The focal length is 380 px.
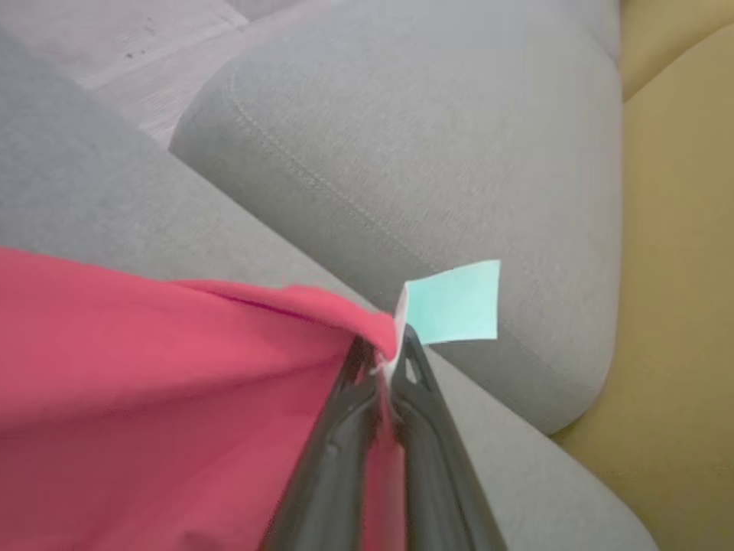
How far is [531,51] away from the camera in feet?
2.218

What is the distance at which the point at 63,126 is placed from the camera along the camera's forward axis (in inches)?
9.02

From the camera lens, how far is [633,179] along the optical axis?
72.7 cm

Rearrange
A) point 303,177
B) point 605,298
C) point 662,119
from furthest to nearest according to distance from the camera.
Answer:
point 662,119 → point 605,298 → point 303,177

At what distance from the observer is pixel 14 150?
0.203 meters

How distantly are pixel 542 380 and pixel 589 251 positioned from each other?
19.6cm

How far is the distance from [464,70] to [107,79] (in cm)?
63.2

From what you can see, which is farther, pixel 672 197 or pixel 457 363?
pixel 672 197

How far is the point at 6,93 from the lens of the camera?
0.221 m

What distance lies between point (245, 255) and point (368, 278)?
0.152 metres

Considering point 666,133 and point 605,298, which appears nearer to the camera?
point 605,298

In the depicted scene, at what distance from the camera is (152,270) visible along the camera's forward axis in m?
0.203

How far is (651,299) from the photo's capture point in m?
0.484

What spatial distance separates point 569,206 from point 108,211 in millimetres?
503

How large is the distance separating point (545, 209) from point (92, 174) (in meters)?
0.446

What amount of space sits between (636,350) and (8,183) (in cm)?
59.5

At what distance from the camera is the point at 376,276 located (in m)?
0.371

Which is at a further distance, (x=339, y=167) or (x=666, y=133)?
(x=666, y=133)

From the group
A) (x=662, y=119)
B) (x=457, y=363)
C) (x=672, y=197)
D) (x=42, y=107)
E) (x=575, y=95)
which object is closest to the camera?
(x=42, y=107)

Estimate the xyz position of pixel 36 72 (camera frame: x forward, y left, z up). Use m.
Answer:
(0.248, 0.212, 0.130)

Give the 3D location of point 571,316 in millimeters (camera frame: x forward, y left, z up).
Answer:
(410, -229, -46)

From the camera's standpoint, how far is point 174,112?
2.430 feet

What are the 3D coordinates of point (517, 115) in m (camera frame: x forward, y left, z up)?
(0.528, -0.208, 0.220)
